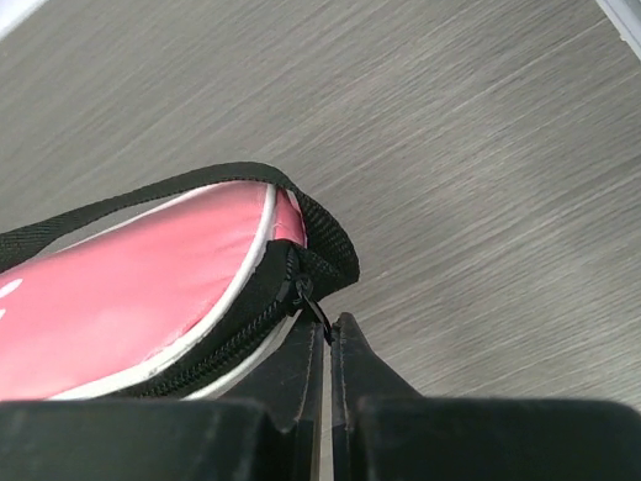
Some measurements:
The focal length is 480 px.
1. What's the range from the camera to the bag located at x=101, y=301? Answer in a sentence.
The photo places the bag located at x=101, y=301 at a depth of 157 millimetres.
